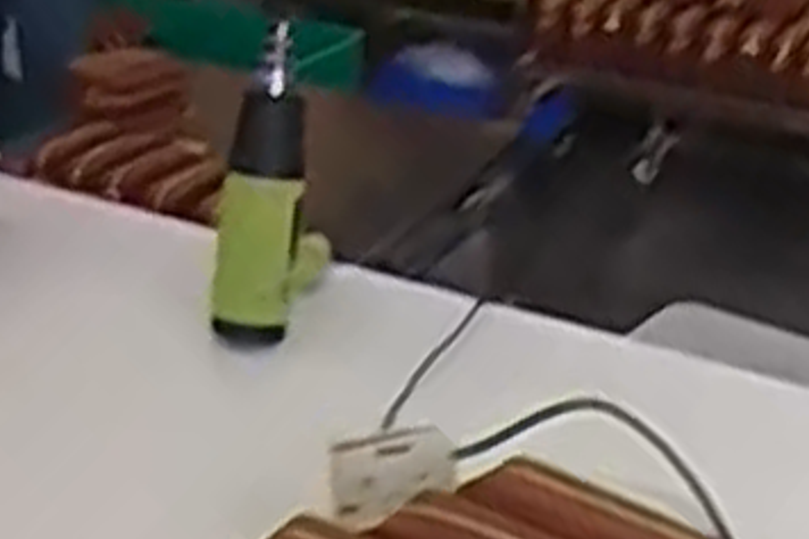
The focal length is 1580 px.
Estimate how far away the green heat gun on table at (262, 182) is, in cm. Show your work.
Edge pixels: (287, 19), (262, 346)
Real size ≈ 30.1 cm
Apparent size = √((287 − 262)² + (346 − 19)²) = 328 px
Depth = focal length × real size / apparent size = 1580 × 30.1 / 328 = 145.0 cm
